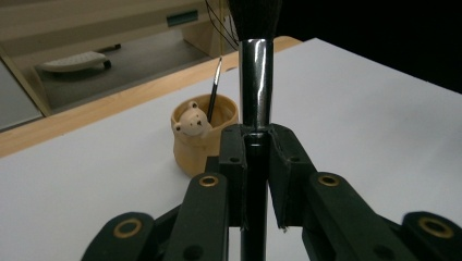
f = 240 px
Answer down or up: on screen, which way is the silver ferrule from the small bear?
up
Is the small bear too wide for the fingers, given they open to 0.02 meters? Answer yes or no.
yes
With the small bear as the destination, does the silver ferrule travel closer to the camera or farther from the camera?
farther
